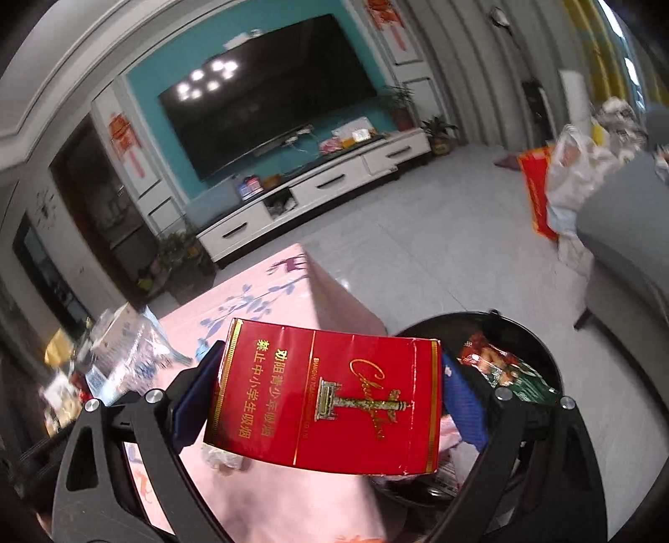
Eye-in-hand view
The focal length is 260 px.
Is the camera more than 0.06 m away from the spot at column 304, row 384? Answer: yep
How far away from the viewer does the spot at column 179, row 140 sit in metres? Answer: 1.65 m
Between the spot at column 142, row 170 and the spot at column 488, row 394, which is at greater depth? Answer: the spot at column 142, row 170
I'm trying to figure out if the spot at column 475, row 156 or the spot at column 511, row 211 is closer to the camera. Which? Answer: the spot at column 511, row 211
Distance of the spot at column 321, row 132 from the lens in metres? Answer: 1.91 m
